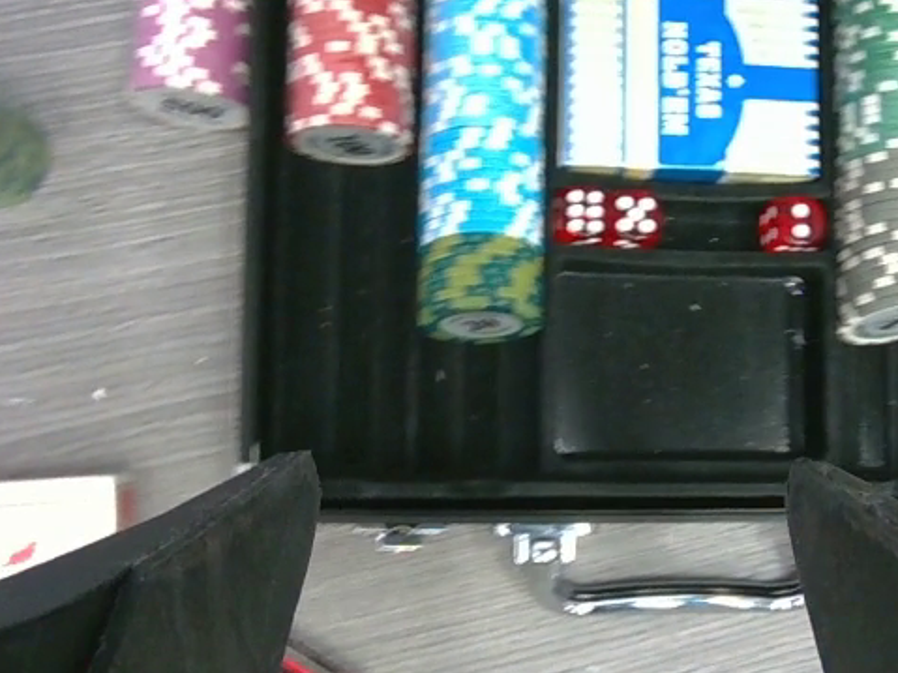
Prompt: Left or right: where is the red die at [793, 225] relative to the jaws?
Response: I'm going with right.

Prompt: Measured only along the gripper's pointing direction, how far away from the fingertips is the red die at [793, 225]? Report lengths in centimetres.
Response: The red die at [793, 225] is 14 centimetres ahead.

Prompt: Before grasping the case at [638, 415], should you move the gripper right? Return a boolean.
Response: True

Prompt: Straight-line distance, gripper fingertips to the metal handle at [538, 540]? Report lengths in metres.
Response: Approximately 0.12 metres.

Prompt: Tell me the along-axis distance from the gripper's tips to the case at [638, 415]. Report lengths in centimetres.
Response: About 10 centimetres, forward only.

